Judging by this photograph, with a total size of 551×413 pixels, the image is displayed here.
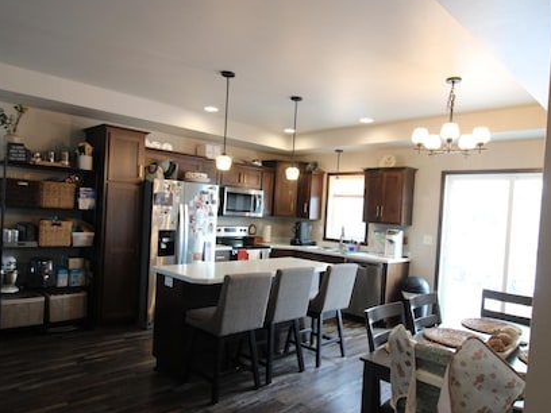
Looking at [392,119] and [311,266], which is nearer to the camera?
[311,266]

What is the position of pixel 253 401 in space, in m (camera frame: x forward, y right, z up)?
(3.06, -0.17, -1.52)

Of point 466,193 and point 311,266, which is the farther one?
point 466,193

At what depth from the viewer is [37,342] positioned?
414 cm

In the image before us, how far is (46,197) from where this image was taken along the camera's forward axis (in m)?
4.41

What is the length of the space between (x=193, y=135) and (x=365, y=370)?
4.71 metres

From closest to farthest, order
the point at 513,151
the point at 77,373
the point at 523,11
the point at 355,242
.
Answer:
the point at 523,11 → the point at 77,373 → the point at 513,151 → the point at 355,242

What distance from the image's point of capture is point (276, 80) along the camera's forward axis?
13.2 feet

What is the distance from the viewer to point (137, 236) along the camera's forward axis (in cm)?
498

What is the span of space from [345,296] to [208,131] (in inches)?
120

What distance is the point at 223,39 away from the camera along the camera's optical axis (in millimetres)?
3157

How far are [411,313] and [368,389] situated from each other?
94 centimetres

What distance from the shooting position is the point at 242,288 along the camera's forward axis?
2967 millimetres

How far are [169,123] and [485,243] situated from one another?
14.1 feet

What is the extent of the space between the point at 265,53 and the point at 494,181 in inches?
133

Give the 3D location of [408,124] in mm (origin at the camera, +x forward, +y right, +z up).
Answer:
(5268, 1715, 1041)

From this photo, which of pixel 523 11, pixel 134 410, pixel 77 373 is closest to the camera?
pixel 523 11

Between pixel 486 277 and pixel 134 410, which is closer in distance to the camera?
pixel 134 410

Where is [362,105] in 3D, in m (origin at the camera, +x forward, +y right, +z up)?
(4.74, 1.01, 1.15)

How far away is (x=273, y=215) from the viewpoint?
687 centimetres

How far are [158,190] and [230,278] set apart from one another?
235 cm

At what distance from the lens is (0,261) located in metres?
4.12

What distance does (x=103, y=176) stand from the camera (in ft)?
15.5
